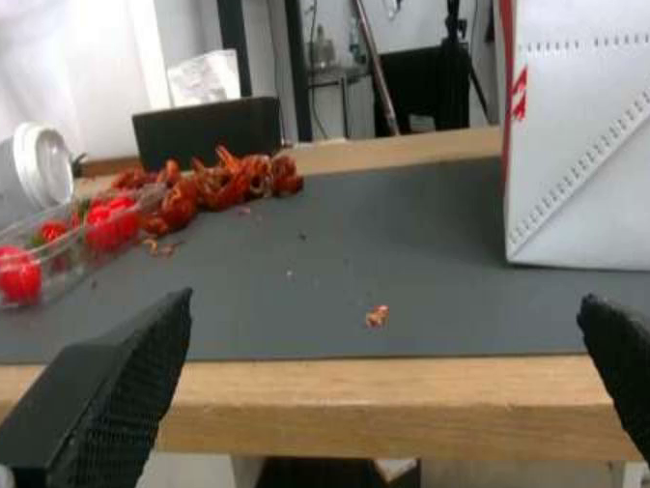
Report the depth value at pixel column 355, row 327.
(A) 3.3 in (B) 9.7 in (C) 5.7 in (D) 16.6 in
B
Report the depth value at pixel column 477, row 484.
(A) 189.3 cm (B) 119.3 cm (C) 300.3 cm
B
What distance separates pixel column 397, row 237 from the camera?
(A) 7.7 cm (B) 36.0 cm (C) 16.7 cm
B
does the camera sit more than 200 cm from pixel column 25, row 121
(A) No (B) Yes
A
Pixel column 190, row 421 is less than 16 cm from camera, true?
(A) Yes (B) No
B
